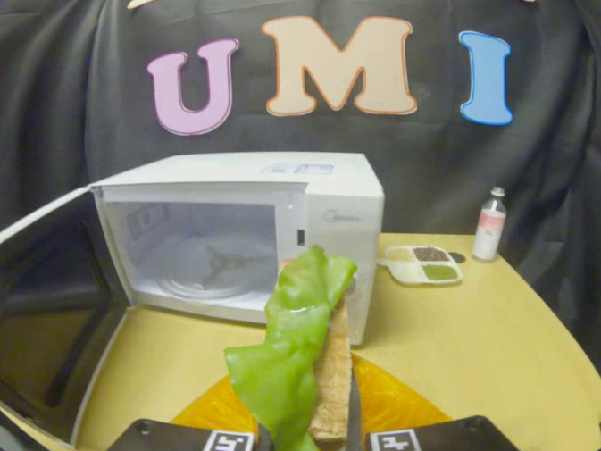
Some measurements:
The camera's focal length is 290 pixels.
The segment joining the green lettuce leaf near [306, 356] and the light wooden tabletop near [485, 356] has a length of 40.6cm.
Between the light wooden tabletop near [485, 356] and the green lettuce leaf near [306, 356], the nearer to the camera turns out to be the green lettuce leaf.
The spot at [213, 353] has a depth from the camera of 37.1cm.
